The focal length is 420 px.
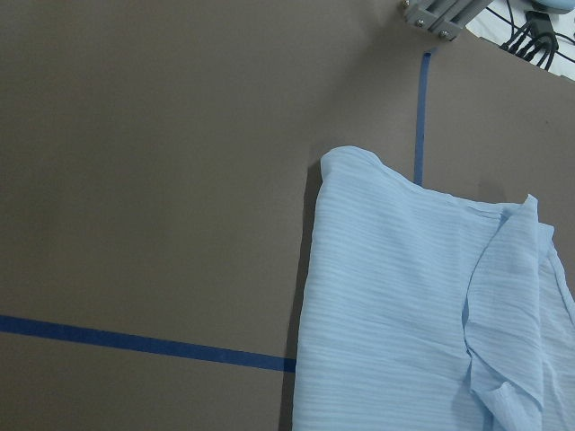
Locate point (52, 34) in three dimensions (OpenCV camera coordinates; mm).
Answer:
(-183, -143, 324)

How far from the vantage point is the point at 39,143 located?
30.0 centimetres

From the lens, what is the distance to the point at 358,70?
0.423 m

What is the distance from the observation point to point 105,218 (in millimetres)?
304

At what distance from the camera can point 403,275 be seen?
37.9 cm

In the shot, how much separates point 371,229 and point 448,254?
0.294ft

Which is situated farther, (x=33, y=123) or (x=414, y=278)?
(x=414, y=278)

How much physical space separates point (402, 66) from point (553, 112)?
226mm

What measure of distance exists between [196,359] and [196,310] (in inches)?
1.38

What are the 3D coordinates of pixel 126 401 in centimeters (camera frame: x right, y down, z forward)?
(-10.8, 12.3, 27.9)

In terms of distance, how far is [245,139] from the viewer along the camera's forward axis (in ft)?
1.178

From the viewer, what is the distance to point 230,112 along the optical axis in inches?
14.18

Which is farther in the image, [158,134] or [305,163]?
[305,163]

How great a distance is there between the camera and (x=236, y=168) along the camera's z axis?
0.350m

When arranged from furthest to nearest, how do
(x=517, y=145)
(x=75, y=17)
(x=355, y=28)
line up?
1. (x=517, y=145)
2. (x=355, y=28)
3. (x=75, y=17)

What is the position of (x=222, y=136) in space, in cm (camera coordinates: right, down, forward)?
(-5.5, -6.9, 35.2)

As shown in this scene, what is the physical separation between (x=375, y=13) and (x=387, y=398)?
38.4 centimetres

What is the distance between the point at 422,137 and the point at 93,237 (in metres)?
0.323

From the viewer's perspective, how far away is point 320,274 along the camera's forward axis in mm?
346

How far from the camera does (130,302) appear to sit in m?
0.296

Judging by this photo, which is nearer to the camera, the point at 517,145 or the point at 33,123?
the point at 33,123

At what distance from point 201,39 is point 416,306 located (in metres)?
0.305

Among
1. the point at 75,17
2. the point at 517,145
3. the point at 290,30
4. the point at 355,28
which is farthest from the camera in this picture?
the point at 517,145
